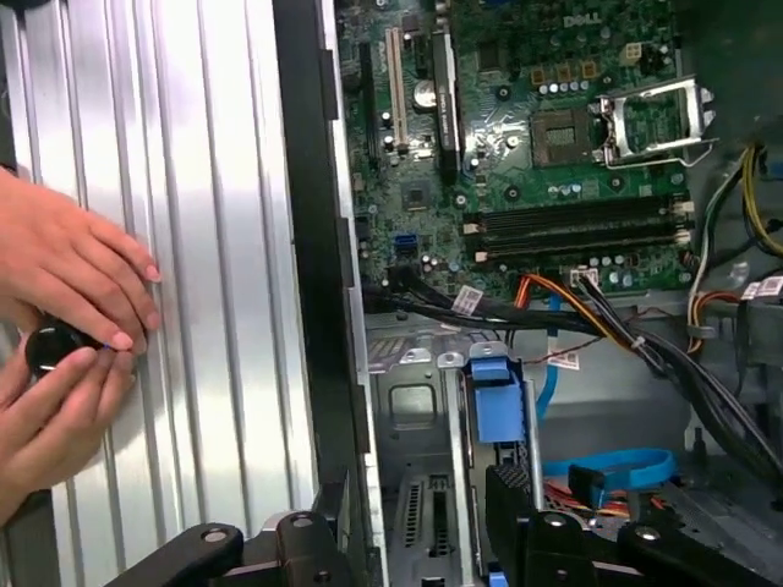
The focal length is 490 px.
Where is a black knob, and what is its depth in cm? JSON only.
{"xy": [55, 339], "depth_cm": 35.8}
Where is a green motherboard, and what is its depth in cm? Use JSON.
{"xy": [482, 184], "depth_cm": 36.2}
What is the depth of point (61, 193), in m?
0.387
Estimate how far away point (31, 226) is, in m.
0.360
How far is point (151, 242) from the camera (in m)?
0.406
